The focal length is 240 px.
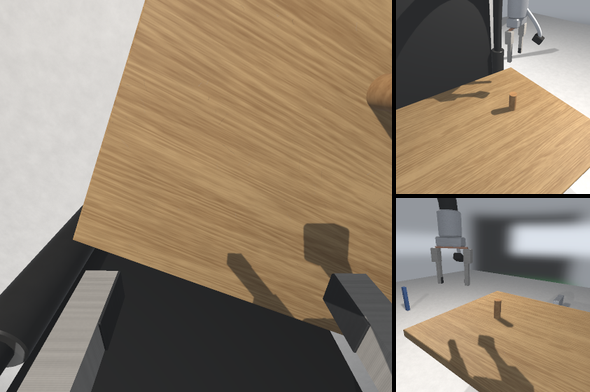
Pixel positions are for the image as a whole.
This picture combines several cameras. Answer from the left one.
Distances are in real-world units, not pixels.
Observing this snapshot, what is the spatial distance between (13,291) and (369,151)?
1.686ft

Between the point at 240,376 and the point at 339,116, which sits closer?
the point at 339,116

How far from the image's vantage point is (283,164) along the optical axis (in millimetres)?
232

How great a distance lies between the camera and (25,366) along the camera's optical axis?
34.5cm

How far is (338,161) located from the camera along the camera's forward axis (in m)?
0.23

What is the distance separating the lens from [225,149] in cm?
22.5

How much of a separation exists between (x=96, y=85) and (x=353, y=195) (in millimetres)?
1018

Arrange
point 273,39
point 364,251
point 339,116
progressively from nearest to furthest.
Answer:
point 273,39 → point 339,116 → point 364,251

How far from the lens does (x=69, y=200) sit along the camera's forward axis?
1.19 m

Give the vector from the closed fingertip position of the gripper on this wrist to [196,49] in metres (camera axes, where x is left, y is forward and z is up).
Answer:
(0.012, 0.091, 0.156)

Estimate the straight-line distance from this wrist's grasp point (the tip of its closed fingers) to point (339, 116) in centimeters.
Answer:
19.6

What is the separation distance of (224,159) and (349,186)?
0.13 m

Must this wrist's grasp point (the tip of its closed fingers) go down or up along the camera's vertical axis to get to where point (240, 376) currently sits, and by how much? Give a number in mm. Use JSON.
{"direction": "down", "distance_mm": 329}

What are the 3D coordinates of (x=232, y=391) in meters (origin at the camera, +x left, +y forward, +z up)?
(-0.068, 0.446, -0.370)

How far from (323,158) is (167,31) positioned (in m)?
0.18

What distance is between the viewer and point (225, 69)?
0.643ft

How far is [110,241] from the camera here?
0.27m

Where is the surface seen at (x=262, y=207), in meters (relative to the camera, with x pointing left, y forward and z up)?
(-0.071, 0.253, -0.012)

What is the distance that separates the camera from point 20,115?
1010 millimetres

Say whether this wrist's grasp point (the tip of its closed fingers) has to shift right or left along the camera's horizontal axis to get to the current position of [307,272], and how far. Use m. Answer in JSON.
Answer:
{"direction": "right", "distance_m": 0.127}

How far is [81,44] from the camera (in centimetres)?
89.6

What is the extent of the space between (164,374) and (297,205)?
386 millimetres

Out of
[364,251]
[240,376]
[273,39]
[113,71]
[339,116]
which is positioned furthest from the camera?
[113,71]

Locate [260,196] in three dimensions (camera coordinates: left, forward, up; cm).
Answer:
(-6.8, 24.8, -0.1)

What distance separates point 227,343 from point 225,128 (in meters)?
0.50

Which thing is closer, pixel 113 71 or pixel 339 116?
pixel 339 116
